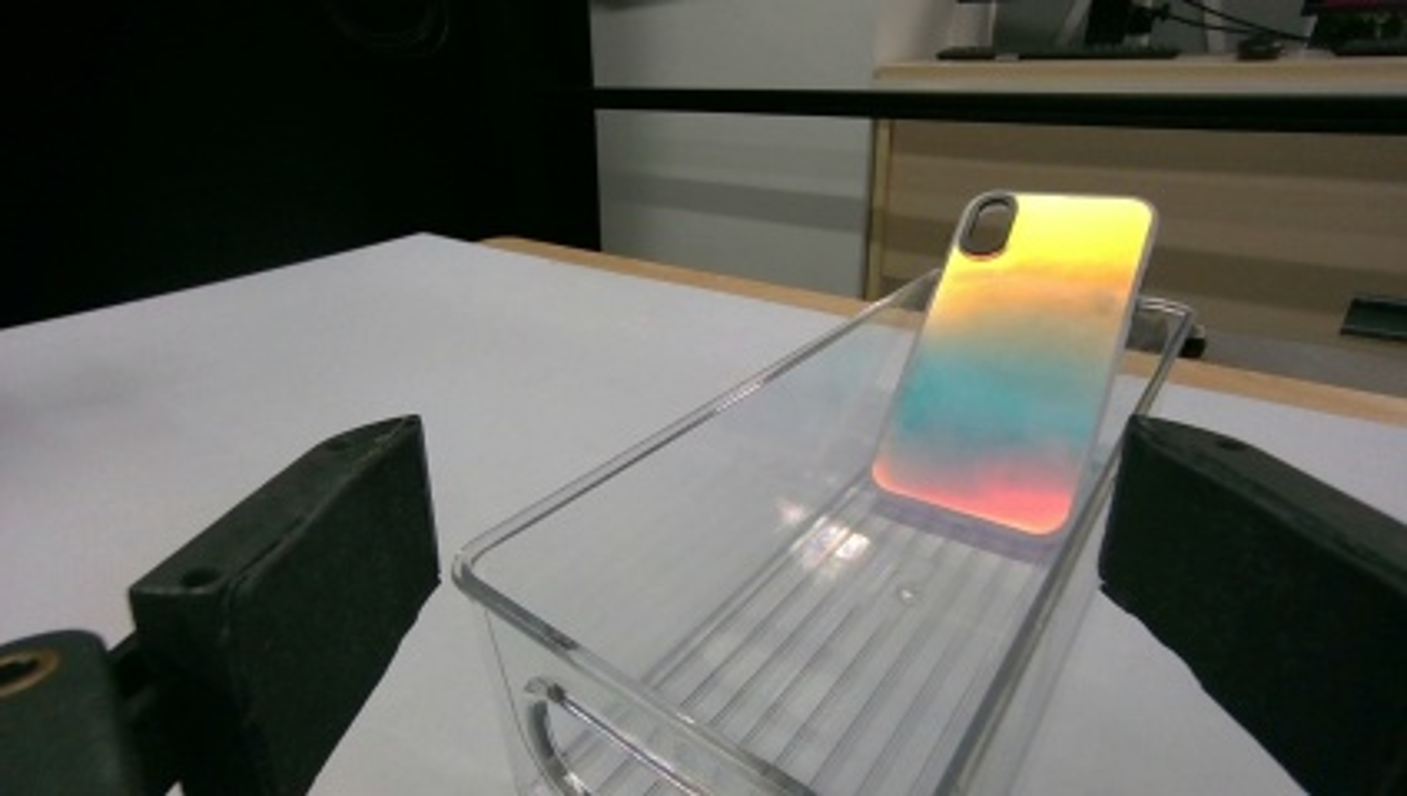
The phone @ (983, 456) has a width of 2.7 in.
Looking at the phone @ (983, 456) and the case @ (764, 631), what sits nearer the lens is the case.
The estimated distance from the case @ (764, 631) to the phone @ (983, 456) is 4.1 in.
